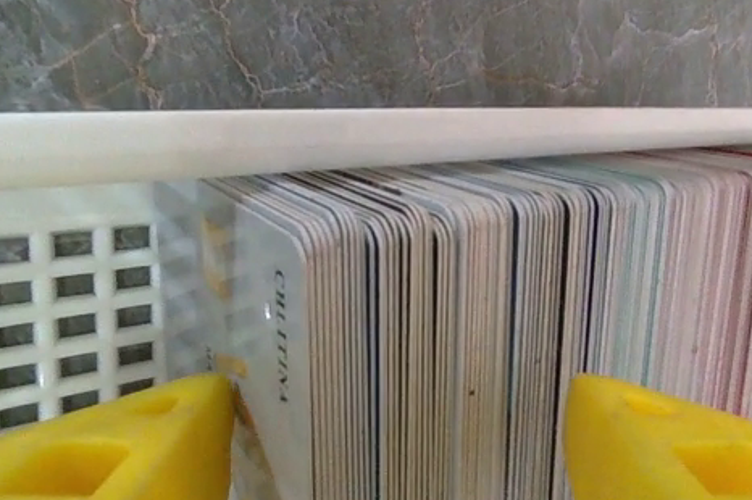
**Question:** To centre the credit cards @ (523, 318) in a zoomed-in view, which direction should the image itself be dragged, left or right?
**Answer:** left

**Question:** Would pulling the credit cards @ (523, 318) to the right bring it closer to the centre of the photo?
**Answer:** no

